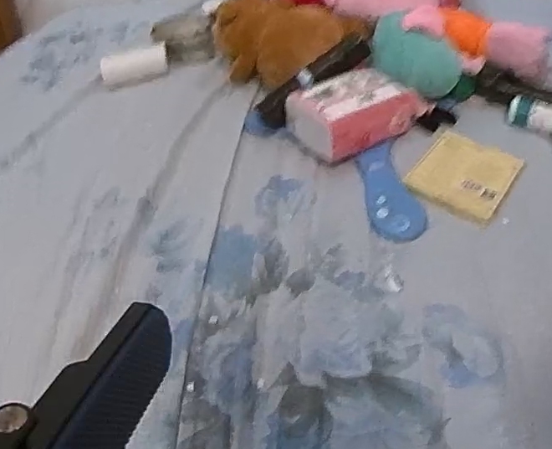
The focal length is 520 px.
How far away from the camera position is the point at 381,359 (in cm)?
39.9

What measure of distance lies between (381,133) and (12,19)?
0.849 metres

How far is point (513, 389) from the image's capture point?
0.362 metres

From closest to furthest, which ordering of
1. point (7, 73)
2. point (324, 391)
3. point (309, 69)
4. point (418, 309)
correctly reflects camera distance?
1. point (324, 391)
2. point (418, 309)
3. point (309, 69)
4. point (7, 73)

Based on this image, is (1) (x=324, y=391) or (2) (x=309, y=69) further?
(2) (x=309, y=69)

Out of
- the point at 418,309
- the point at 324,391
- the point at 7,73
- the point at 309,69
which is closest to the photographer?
the point at 324,391

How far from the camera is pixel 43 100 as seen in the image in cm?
72.4

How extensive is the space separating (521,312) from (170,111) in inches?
19.21

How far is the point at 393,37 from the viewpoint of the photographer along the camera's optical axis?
54.9 centimetres

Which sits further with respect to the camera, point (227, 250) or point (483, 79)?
point (483, 79)

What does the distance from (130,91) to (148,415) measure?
0.472 m

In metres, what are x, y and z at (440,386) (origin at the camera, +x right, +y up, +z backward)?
(0.123, -0.130, -0.376)

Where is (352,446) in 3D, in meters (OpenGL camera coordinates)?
(0.050, -0.165, -0.355)

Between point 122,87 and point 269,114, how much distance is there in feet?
0.886

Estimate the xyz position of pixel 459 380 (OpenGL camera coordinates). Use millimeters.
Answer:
(139, -127, -376)

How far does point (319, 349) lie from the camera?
1.355ft

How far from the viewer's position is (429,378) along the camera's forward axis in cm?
38.2

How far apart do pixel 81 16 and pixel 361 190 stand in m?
0.734

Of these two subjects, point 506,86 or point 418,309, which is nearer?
point 418,309

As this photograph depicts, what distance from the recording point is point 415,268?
455 mm

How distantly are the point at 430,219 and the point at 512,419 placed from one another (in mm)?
216

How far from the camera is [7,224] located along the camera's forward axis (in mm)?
550

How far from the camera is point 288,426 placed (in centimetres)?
37.2
